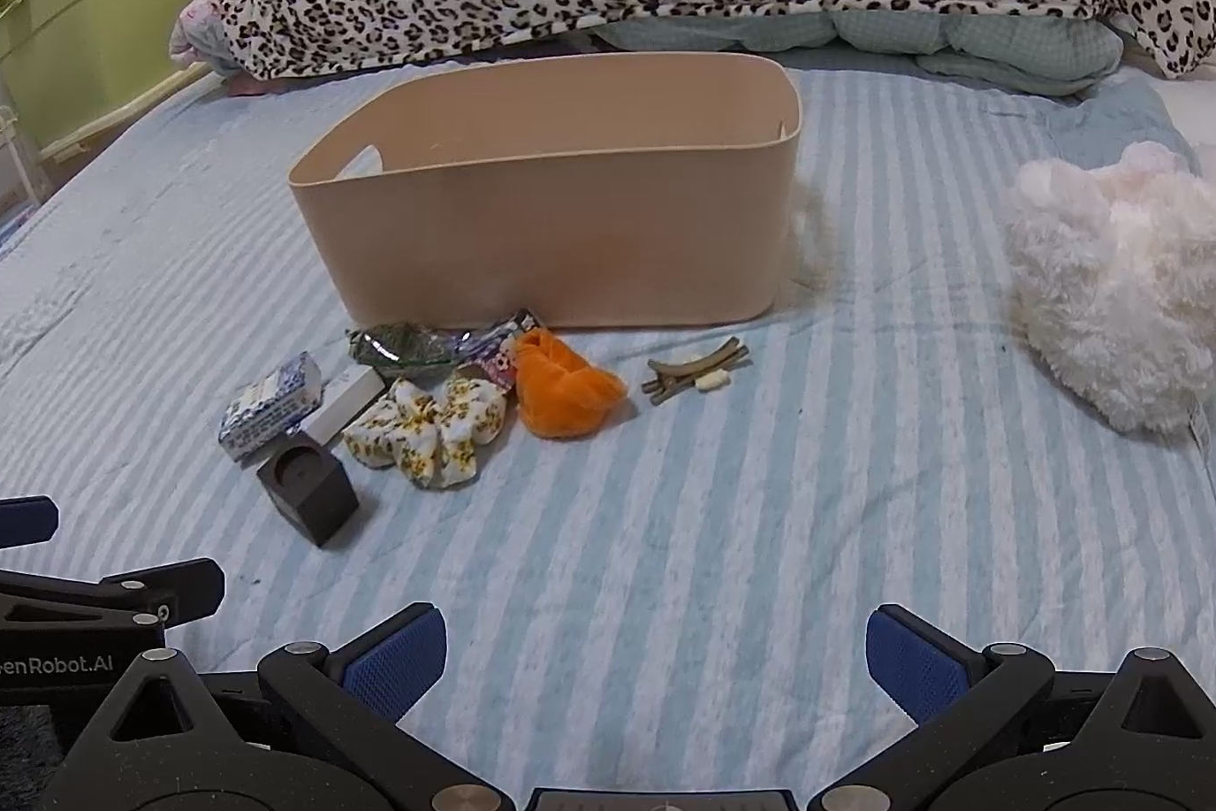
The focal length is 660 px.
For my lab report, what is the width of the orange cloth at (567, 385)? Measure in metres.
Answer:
Around 0.058 m.
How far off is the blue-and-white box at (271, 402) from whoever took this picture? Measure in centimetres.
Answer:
Around 31.2 cm.
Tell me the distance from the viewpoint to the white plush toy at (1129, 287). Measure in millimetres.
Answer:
Around 272 mm.
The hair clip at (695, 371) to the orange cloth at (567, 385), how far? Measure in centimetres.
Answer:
Around 6.9 cm.
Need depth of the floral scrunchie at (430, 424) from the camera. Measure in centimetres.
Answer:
Around 30.6 cm.
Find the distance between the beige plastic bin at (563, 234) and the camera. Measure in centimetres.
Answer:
Around 32.3 cm.
